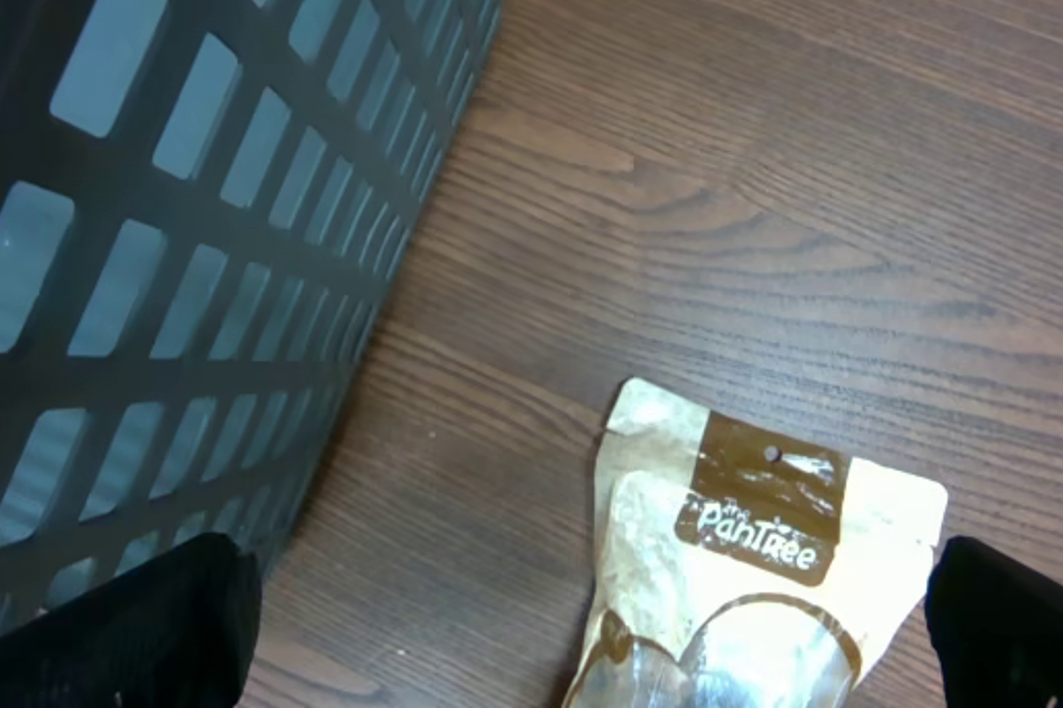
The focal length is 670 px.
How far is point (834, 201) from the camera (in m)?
0.330
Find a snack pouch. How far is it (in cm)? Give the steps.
Pixel: (766, 535)
Edge pixels: (595, 541), (903, 618)
Size in the image = sqrt((903 - 595)**2 + (618 - 541)**2) = 317 px
True size ~ 14.5 cm
Distance from the camera = focal length * true size / size in the image = 670 * 14.5 / 317 = 30.6 cm
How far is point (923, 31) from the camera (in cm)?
33.6
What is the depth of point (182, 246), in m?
0.137
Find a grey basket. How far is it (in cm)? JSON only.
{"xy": [184, 118], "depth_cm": 12.3}
